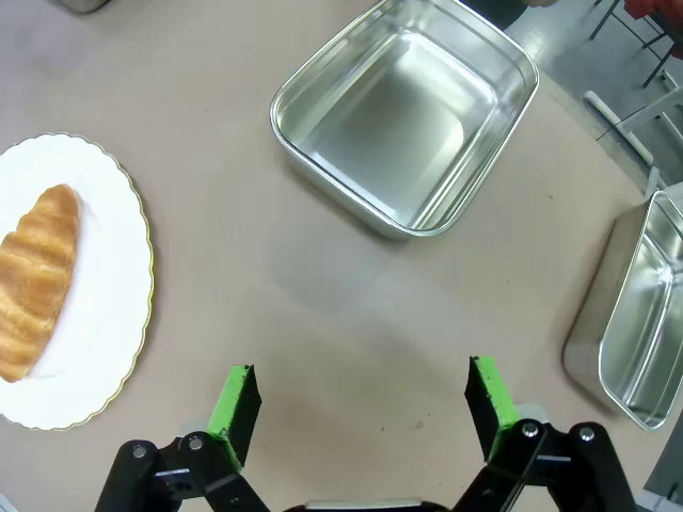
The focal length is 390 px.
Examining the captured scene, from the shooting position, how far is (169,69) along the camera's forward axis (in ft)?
0.852

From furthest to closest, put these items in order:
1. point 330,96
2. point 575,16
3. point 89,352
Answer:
1. point 575,16
2. point 330,96
3. point 89,352

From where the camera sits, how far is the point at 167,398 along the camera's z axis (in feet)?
0.756

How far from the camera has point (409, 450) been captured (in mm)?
245

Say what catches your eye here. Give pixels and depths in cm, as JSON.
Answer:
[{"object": "croissant", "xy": [36, 281], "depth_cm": 19.5}]

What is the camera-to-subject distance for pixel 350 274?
25.6 cm

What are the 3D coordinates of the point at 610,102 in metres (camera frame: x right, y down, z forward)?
(1.289, -0.772, 1.412)

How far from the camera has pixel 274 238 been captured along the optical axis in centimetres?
25.3

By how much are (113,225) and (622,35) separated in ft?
8.485

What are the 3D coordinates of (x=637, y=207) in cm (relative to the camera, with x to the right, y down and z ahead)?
(25.0, -4.8, 25.5)

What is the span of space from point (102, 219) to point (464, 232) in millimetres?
258

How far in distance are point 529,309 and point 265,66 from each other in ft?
0.909

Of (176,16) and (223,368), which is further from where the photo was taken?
(176,16)

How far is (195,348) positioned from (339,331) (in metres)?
0.096

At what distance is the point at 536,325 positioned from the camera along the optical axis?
0.268 m

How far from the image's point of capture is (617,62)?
1474 mm

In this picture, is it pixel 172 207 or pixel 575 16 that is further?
pixel 575 16

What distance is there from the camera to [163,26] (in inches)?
10.40
